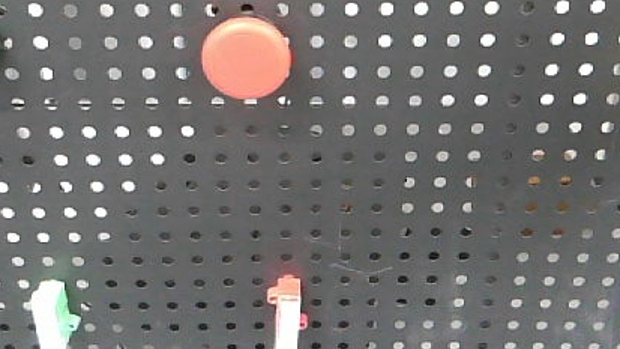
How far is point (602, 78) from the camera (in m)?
0.353
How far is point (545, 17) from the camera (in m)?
0.337
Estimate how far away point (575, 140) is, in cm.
36.8
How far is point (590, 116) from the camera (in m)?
0.362
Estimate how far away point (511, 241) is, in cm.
39.3
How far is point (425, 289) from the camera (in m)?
0.407
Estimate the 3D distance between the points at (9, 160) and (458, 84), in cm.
22.4
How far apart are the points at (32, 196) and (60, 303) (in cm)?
6.1
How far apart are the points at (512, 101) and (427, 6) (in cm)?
6.6
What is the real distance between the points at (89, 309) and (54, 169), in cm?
9.2
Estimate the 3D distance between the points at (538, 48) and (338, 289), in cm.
16.9
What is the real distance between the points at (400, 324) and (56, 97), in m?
0.224
